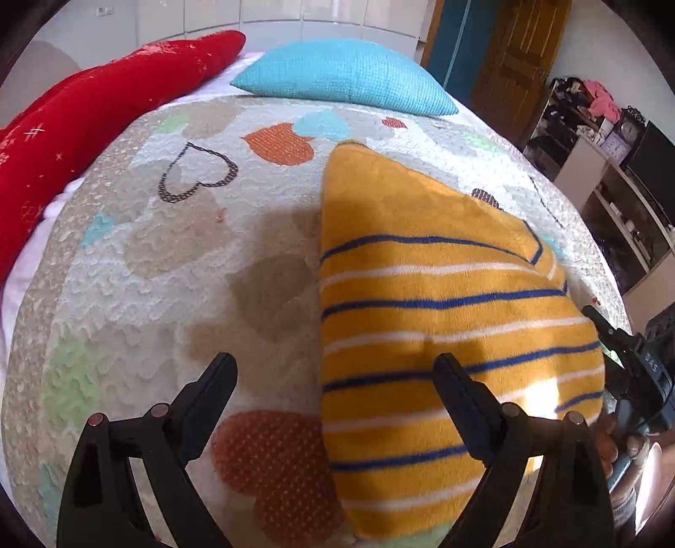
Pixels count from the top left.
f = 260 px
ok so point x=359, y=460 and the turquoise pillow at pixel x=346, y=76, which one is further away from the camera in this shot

the turquoise pillow at pixel x=346, y=76

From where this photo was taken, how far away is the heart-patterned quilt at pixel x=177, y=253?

19.3 centimeters

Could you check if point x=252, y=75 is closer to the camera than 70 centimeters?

yes

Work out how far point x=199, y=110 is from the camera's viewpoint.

34.3 centimeters

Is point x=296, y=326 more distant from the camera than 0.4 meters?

no

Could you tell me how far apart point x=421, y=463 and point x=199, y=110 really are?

54.4 centimeters

